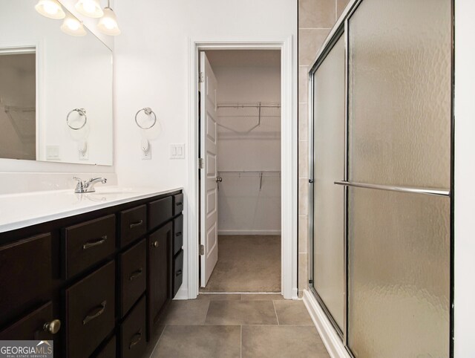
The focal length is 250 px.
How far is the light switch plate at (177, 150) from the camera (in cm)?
189.6
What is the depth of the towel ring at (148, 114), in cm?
188.8
